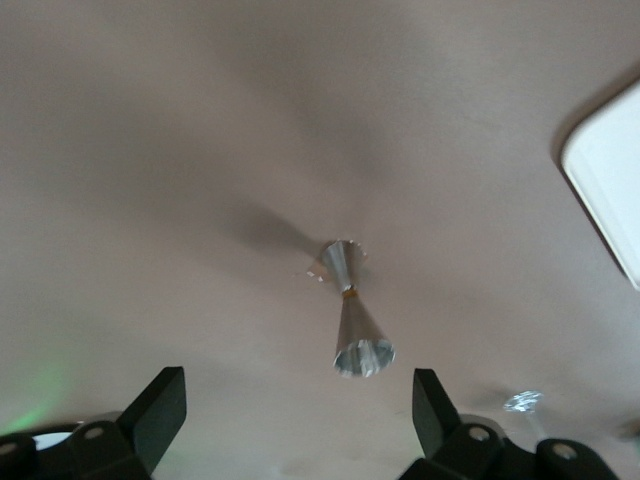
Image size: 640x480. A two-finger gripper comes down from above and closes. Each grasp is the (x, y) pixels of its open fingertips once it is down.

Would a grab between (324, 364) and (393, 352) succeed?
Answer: No

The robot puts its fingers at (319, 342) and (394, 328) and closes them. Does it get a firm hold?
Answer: Yes

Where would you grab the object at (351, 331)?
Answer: [[317, 343], [397, 323]]

